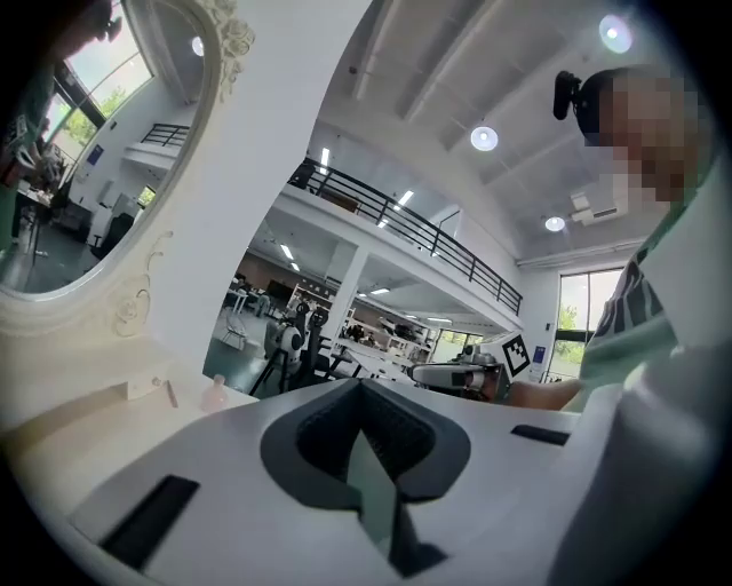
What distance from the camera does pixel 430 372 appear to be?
22.2 centimetres

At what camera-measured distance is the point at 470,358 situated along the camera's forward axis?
24.5 cm

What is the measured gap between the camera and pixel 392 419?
7.6cm

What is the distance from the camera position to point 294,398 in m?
0.076

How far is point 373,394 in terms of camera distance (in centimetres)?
9.1

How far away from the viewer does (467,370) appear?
0.685 ft

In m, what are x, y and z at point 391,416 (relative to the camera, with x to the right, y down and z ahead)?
(0.016, 0.062, 0.077)

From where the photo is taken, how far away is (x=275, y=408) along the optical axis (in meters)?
0.066

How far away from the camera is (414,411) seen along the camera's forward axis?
68 mm

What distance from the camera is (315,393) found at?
0.084 m

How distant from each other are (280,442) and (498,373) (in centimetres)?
28.1

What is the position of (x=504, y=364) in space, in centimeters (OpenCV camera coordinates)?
(21.3, 10.3, 20.0)

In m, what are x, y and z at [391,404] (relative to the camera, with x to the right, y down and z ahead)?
(0.016, 0.056, 0.078)
